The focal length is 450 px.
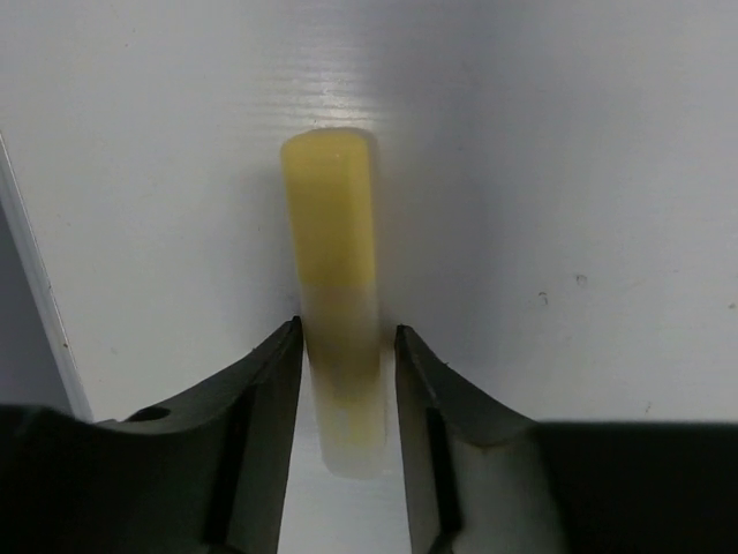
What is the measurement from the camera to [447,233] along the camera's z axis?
0.139 m

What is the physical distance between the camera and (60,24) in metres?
0.124

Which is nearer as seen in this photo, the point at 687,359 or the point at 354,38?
the point at 354,38

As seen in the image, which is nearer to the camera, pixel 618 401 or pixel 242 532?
pixel 242 532

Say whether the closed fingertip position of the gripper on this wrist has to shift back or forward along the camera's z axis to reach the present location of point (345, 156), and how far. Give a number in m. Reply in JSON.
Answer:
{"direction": "back", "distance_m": 0.034}

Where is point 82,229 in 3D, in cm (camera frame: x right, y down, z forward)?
(-9.3, -1.7, 14.6)

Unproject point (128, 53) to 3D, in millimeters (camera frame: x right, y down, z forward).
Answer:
(-67, -64, 125)

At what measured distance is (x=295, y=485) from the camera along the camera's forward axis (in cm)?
18.3

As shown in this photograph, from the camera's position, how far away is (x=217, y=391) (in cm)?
8.8

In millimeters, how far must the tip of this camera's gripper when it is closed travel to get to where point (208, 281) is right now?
50

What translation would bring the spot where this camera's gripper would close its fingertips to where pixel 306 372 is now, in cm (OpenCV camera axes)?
(-1.5, 1.5, 0.9)

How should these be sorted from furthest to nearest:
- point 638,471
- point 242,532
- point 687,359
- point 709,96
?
point 687,359 → point 709,96 → point 242,532 → point 638,471

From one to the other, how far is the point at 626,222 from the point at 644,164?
17 mm

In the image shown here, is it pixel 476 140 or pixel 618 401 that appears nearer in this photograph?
pixel 476 140

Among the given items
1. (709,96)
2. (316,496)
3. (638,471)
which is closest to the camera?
(638,471)

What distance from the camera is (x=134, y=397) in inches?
6.74

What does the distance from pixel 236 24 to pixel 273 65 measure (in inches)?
0.54

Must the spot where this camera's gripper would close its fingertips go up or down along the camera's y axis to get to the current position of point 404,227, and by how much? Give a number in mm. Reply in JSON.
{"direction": "up", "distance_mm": 34}

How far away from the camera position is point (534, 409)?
0.526 ft

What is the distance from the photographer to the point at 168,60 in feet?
0.411

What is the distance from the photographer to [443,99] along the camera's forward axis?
0.408 ft

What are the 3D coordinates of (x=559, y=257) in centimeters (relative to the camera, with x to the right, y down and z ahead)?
(6.0, -0.7, 13.9)

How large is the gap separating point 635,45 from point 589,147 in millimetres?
27

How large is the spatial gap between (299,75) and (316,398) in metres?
0.101

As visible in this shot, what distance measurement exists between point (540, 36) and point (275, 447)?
0.120 m

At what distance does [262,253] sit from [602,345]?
4.58 inches

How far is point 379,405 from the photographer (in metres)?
0.152
